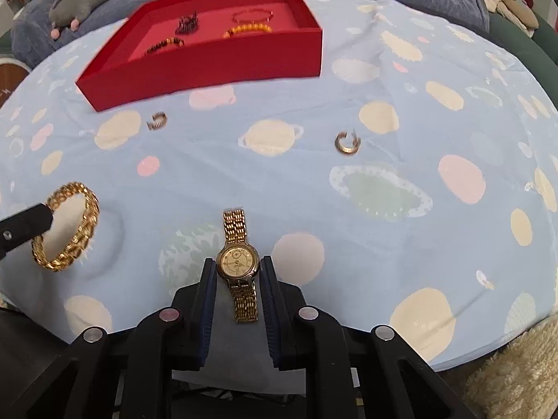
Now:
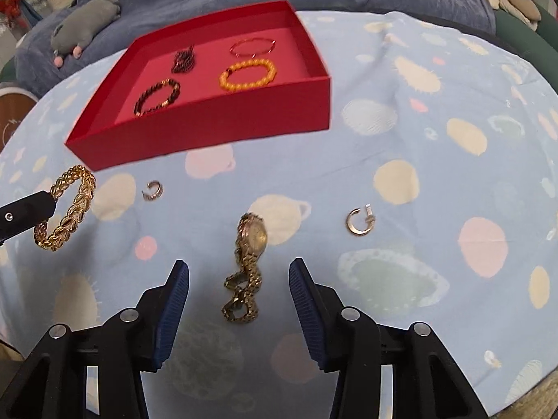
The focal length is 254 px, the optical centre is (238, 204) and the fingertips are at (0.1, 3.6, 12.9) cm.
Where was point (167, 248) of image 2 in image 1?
[169, 163]
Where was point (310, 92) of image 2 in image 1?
[304, 40]
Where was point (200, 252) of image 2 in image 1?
[200, 163]
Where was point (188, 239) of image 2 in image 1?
[190, 154]
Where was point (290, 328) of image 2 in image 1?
[290, 228]
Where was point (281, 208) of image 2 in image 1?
[277, 129]
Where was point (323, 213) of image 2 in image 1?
[314, 134]
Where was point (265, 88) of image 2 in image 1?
[264, 34]
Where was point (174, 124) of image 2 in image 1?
[181, 64]
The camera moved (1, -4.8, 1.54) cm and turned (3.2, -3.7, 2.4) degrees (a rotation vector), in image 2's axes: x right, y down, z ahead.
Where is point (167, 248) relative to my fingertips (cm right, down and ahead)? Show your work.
Same point in image 1: (169, 163)
Lens distortion: small
With the camera's turn undone = (169, 163) rotated by (-3.2, 3.7, -2.4) degrees = (185, 180)
Shift in y = 180 - 248 = -68 px
Pixels from centre = 180 - 204 = -24 px
Depth = (focal length · move down - pixels from centre · move ahead) / shift = (254 · (-4.8) - (-24) · 1.54) / (-68) = (-1219.2 - (-36.96)) / (-68) = -1182.24 / (-68) = 17.4 cm
Right of the camera ≈ -5.1 cm
Down from the camera ≈ 3.1 cm
From the fingertips = (right, down, depth) - fingertips = (-5.1, 3.1, 17.4) - (0.1, 3.6, 12.9) = (-5.2, -0.5, 4.5) cm
Between the fingers? no
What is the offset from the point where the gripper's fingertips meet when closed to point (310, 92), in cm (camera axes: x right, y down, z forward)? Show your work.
Same point in image 1: (304, 40)
Lens distortion: too large to triangulate
Depth by eye ≈ 15.5 cm
Right of the camera ≈ 4.9 cm
Down from the camera ≈ -7.6 cm
From the fingertips = (right, down, depth) - fingertips = (4.9, -7.6, 15.5) - (0.1, 3.6, 12.9) = (4.8, -11.2, 2.6) cm
Between the fingers? no
